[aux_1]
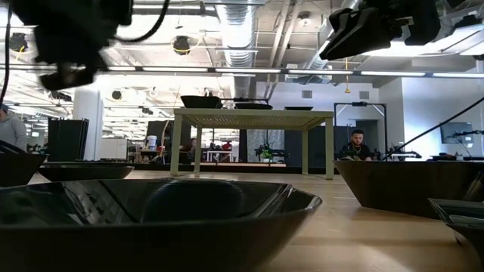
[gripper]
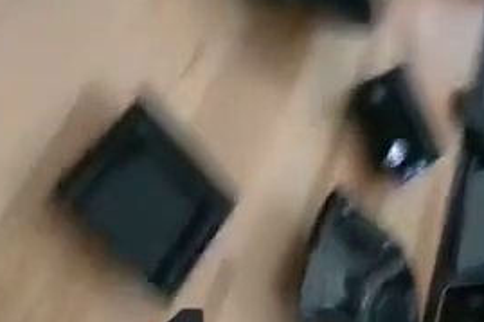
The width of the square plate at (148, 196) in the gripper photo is 6 cm.
